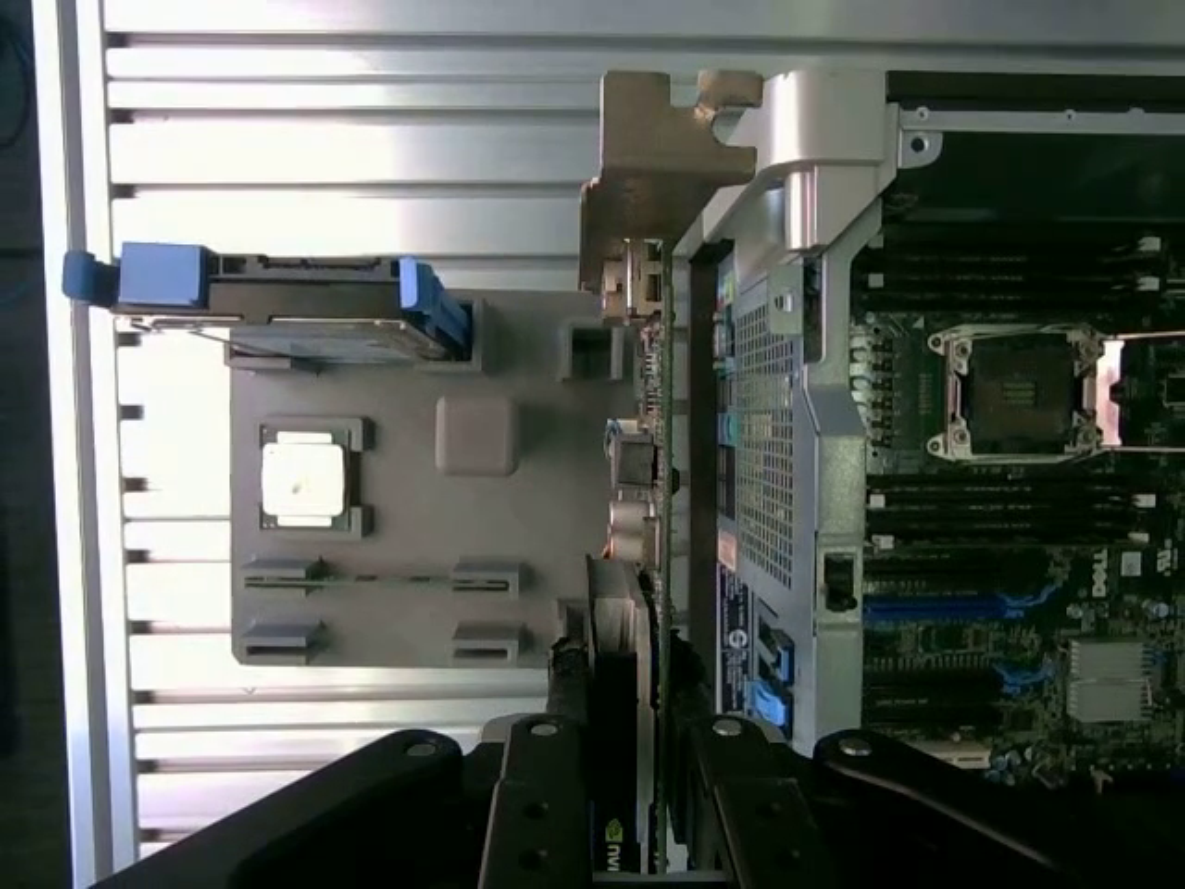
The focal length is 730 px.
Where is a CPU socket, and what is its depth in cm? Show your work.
Pixel: (1019, 378)
Edges: (946, 392), (1096, 395)
Apparent size = √((1096 − 946)² + (395 − 392)²) = 150 px
Physical size ≈ 8.2 cm
Distance = focal length × physical size / apparent size = 730 × 8.2 / 150 = 39.9 cm
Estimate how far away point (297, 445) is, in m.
0.379
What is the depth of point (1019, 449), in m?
0.393
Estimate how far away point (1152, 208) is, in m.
0.357
